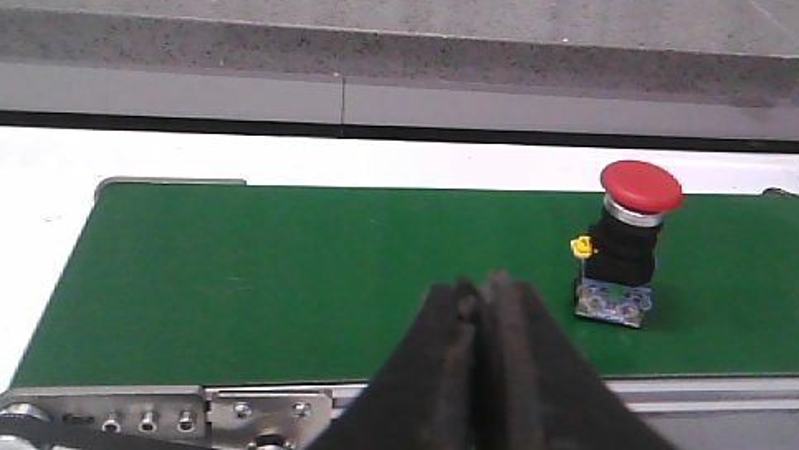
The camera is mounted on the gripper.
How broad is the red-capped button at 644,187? 3.6 cm
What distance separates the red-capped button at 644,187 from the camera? 37.5 cm
